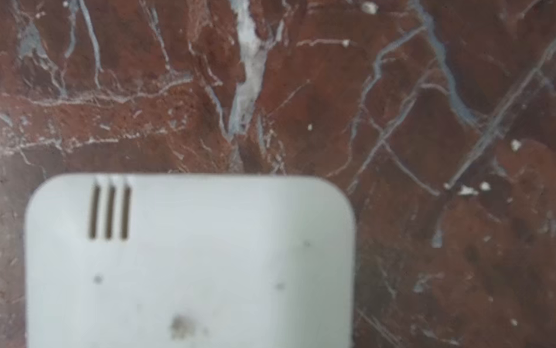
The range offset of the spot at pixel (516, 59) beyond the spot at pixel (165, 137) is 3.3 centimetres.
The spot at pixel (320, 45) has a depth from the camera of 13.0 centimetres.
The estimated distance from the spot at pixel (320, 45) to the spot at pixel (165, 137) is 5.4 centimetres.
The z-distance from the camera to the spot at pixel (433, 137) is 13.5 centimetres.
